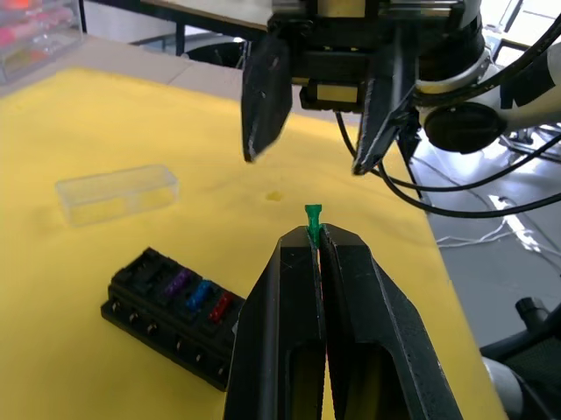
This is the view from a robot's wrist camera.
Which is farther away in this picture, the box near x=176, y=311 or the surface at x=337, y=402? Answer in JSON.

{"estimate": "box near x=176, y=311"}

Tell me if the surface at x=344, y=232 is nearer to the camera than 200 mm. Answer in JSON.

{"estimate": true}

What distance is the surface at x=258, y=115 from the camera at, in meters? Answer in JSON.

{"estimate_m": 0.139}

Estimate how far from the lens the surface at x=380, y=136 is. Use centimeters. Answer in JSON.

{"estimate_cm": 11.7}

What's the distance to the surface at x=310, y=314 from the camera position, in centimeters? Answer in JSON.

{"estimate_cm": 6.1}

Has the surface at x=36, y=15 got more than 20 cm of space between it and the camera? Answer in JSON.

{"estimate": true}

